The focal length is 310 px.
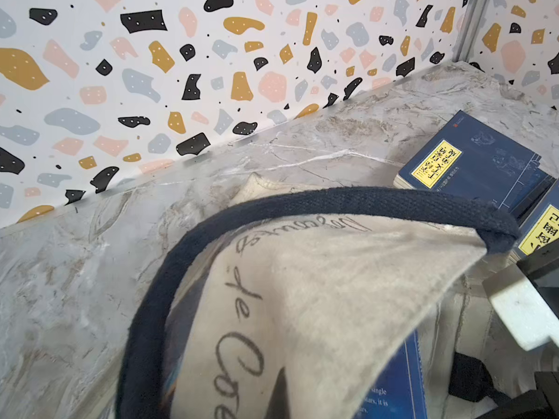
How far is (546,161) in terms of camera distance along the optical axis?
47.3 centimetres

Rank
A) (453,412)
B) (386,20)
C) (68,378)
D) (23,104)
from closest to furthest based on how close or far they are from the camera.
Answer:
(453,412) < (68,378) < (23,104) < (386,20)

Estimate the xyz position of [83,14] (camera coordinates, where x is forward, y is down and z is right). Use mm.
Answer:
(400, -220, -233)

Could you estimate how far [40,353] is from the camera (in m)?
0.37

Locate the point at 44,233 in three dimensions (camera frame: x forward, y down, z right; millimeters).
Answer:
(480, 32, -331)

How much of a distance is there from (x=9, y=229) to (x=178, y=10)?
1.277 ft

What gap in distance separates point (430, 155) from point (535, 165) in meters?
0.15

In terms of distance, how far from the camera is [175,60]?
47.5 cm

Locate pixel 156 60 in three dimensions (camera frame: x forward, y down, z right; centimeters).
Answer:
(46.5, -19.9, -17.3)

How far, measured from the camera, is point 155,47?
45.4cm

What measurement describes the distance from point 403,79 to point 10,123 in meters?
0.70

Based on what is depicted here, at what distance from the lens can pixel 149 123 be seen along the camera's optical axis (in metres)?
0.52

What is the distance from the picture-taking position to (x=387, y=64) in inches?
25.91

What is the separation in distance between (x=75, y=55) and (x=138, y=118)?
0.10 m

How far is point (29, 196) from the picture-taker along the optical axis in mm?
501

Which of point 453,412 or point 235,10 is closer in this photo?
point 453,412

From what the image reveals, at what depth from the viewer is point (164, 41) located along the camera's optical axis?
454 millimetres

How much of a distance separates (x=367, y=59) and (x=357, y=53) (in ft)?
0.11

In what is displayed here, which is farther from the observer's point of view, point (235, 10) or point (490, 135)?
point (235, 10)

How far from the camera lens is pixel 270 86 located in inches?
22.45

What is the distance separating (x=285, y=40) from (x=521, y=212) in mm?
431

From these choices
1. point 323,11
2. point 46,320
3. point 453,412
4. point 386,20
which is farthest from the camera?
point 386,20
